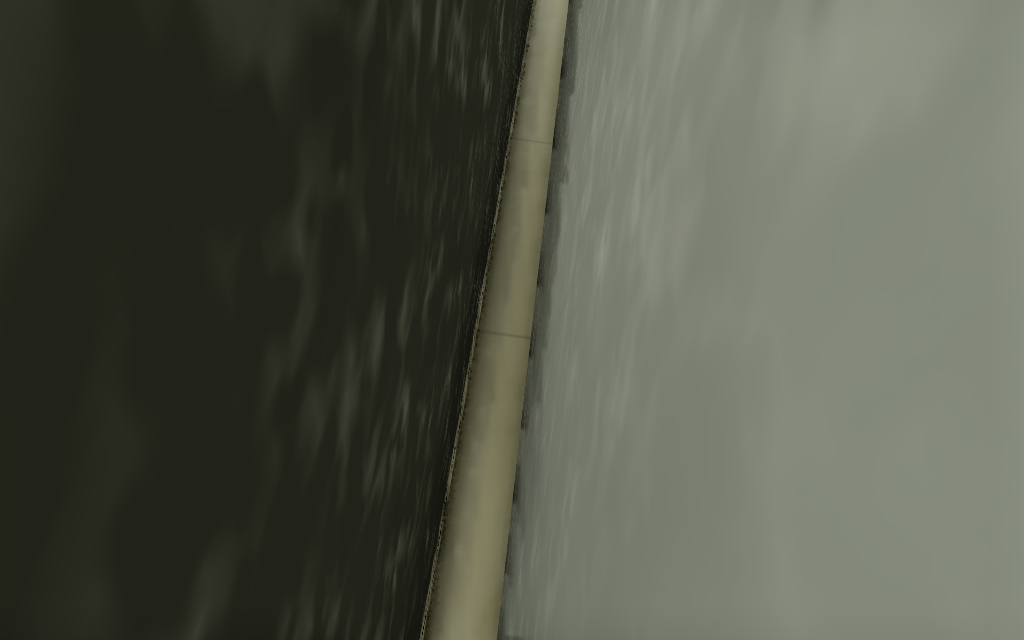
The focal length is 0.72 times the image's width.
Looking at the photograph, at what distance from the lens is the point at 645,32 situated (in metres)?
0.359

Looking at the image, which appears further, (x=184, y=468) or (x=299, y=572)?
(x=299, y=572)

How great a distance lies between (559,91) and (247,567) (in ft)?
5.759

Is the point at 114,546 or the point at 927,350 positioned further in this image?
the point at 114,546

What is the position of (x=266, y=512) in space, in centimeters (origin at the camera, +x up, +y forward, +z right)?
(-4.9, 18.8, -6.2)

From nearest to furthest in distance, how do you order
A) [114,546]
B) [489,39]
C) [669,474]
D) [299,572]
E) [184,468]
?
[114,546] → [184,468] → [669,474] → [299,572] → [489,39]

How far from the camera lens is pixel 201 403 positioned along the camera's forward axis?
0.448ft

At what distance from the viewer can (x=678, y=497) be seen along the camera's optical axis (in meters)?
0.178

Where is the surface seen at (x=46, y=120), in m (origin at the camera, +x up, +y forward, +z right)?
(0.022, 0.082, -0.051)

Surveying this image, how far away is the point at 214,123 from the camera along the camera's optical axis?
0.125 meters

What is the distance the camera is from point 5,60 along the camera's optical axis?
0.245 feet

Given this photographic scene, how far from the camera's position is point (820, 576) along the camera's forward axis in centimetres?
10.0

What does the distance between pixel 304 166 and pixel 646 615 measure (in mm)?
143

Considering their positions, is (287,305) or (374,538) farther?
(374,538)

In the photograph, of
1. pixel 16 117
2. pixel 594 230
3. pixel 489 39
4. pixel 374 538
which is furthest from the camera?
pixel 489 39

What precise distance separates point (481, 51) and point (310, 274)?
0.478 metres

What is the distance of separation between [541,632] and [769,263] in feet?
1.215

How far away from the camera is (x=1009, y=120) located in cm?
7.3

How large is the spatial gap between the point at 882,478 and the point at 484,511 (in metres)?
1.098

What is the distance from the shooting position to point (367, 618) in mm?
409

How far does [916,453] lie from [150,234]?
10.5 centimetres

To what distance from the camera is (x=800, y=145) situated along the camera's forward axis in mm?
130

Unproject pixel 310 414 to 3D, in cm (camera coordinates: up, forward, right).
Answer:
(-2.8, 21.8, -5.9)
